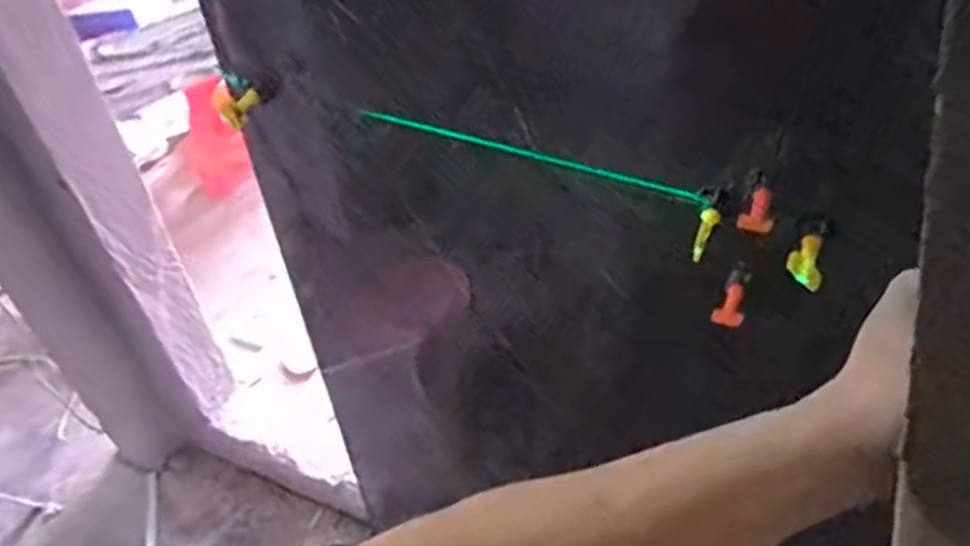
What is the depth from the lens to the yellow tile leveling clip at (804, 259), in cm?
62.9
